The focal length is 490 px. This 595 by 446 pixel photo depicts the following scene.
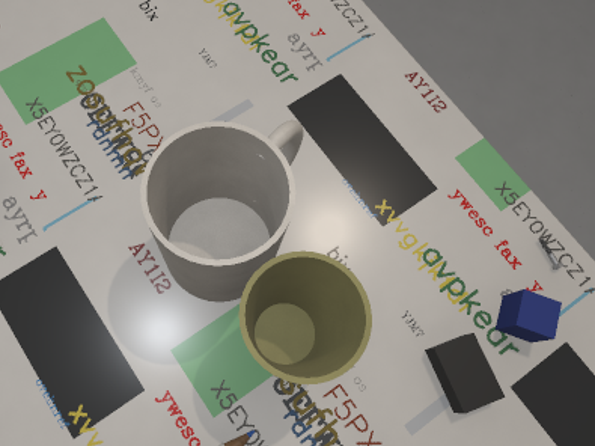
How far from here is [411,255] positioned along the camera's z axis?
349 millimetres

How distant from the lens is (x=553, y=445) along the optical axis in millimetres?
322

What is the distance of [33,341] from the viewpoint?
0.292 metres

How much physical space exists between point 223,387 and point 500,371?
0.181 meters

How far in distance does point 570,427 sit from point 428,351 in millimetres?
100

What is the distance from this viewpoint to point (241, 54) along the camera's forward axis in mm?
383

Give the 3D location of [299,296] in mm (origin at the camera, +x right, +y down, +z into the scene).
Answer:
(0, 46, 303)

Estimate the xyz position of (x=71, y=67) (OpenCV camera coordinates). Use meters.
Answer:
(-0.172, -0.118, 0.359)

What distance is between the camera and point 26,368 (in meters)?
0.286

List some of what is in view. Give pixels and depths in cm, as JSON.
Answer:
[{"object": "mug", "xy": [220, 202], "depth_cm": 33.7}, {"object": "bolt", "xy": [552, 255], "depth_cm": 35.9}, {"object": "cup", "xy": [305, 317], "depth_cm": 32.0}, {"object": "block", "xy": [464, 374], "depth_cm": 31.2}]

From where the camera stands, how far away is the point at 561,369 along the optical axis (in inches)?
13.32

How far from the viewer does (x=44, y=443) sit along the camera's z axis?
274 mm

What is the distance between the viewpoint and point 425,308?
0.338 meters
